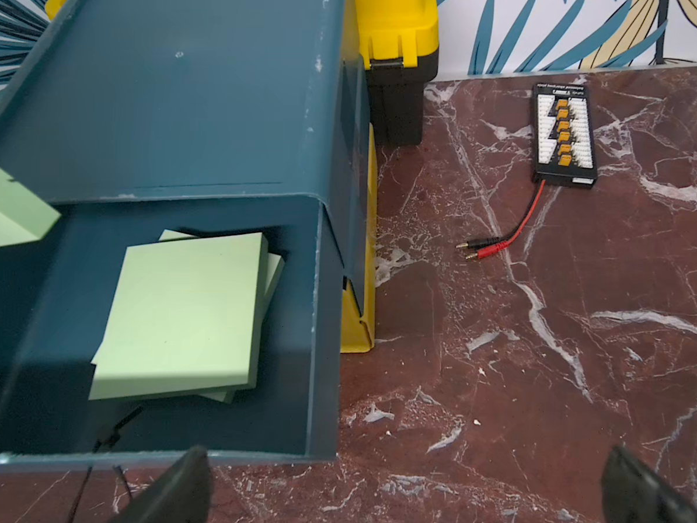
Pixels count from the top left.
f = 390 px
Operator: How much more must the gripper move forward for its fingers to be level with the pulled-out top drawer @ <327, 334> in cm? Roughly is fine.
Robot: Around 7 centimeters.
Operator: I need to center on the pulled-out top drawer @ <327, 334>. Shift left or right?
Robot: Left.
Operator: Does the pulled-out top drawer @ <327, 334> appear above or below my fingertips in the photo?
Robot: Above.
